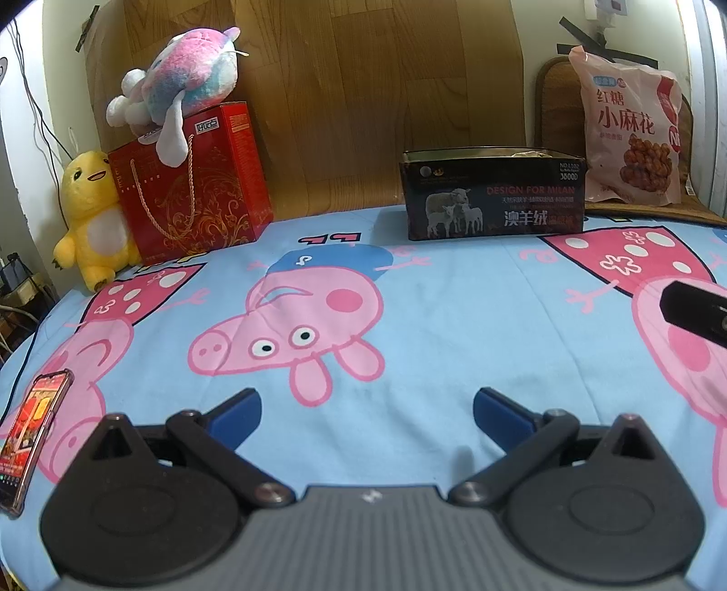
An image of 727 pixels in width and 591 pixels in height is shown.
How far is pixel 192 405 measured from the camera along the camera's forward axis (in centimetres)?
18.8

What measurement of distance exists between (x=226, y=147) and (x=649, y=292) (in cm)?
46.1

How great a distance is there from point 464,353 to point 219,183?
0.357 meters

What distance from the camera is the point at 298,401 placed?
0.181m

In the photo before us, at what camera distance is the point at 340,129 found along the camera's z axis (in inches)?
17.00

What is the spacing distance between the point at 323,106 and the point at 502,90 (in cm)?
25.6

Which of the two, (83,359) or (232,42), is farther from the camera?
(232,42)

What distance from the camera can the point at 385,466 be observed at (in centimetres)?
14.3

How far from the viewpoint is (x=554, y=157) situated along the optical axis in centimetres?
27.1

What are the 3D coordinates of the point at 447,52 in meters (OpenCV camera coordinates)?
(0.102, -0.349, 0.348)

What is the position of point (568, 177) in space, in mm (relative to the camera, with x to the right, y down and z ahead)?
(197, -134, 278)

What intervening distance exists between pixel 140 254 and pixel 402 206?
15.69 inches

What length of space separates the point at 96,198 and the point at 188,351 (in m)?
0.325

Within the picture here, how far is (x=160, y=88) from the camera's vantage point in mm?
271

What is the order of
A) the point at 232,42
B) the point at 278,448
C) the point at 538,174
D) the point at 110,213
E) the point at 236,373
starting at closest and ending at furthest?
1. the point at 278,448
2. the point at 236,373
3. the point at 538,174
4. the point at 232,42
5. the point at 110,213

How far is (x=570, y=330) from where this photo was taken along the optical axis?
190 mm

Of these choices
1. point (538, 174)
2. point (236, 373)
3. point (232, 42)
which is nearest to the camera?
point (236, 373)

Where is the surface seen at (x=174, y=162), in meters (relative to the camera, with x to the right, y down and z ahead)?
(-0.231, -0.174, 0.320)

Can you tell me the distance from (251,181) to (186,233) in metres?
0.115

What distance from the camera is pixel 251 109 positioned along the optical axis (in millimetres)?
411

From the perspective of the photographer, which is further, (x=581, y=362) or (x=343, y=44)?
(x=343, y=44)

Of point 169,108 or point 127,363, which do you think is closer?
point 127,363

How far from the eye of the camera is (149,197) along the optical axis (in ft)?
1.217
